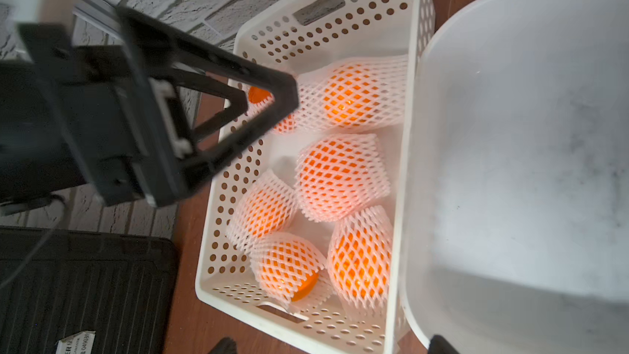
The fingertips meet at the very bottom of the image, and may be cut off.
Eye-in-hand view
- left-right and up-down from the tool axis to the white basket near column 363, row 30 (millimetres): 34 right / 134 up
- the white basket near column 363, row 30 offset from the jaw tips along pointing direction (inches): 12
